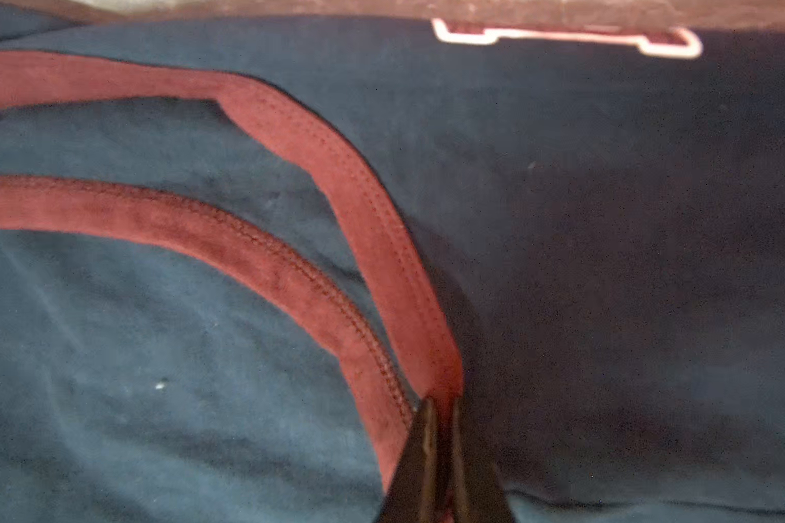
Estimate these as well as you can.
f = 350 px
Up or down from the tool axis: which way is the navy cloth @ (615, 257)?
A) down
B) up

B) up

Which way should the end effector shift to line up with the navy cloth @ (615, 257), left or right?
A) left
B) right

B) right

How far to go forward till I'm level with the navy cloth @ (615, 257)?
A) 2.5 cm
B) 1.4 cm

A) 2.5 cm

